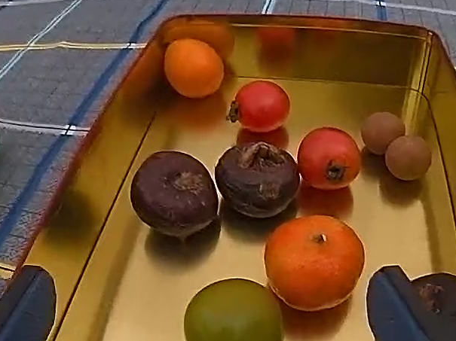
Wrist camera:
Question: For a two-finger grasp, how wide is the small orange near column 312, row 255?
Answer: 39 millimetres

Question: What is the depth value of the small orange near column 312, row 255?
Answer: 168 millimetres

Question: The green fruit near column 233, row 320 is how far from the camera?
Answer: 151 millimetres

